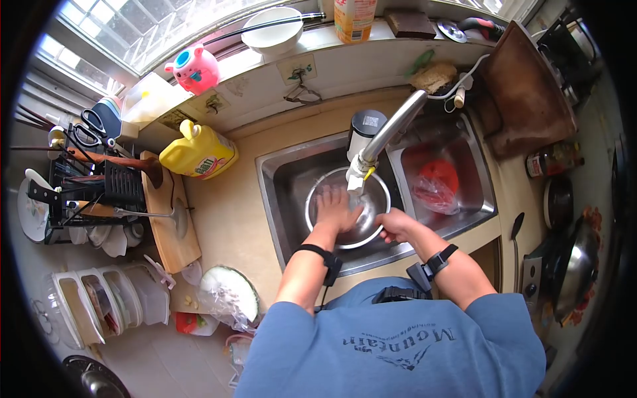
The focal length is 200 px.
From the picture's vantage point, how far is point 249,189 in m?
0.571

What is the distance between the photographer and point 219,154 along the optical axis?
19.30 inches

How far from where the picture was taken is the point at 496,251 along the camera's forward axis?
1.700 ft

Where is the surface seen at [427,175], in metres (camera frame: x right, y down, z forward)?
(0.372, -0.036, 0.626)

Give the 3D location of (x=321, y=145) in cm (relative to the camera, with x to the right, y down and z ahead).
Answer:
(0.8, -11.7, 59.2)

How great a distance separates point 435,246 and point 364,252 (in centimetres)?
26.3

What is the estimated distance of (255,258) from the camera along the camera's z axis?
543 mm

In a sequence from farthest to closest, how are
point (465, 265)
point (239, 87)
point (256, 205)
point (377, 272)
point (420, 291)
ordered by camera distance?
point (256, 205), point (377, 272), point (239, 87), point (420, 291), point (465, 265)

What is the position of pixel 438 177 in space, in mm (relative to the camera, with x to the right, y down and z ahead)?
(416, -27, 622)

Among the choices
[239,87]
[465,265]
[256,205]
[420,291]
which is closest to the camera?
[465,265]

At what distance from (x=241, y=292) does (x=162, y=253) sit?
0.859ft

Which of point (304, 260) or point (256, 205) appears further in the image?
point (256, 205)

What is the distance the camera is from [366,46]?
0.346 metres

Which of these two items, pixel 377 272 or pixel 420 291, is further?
pixel 377 272

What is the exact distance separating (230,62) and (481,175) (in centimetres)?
80.2

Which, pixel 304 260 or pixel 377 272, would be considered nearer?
pixel 304 260

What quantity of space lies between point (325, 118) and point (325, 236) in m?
0.341

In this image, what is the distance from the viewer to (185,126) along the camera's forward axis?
0.347 metres

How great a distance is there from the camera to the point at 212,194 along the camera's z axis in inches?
22.96

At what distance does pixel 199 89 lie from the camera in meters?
0.324

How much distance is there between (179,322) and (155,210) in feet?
2.179

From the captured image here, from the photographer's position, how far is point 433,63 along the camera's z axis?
0.388 m

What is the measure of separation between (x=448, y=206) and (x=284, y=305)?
0.619 metres
